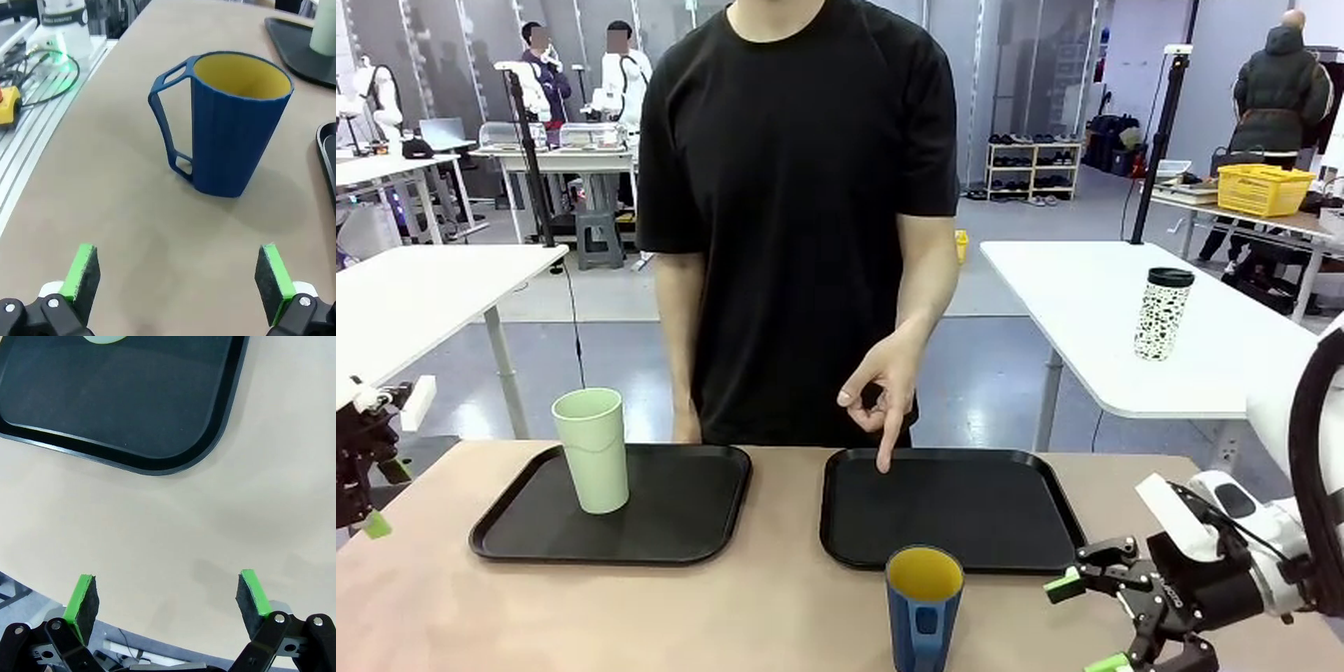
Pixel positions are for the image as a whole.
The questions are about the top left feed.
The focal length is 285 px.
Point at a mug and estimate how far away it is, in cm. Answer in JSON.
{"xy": [234, 125], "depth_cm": 19.2}
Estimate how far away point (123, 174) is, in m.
0.28
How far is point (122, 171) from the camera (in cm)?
28.5
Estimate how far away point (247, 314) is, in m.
0.20
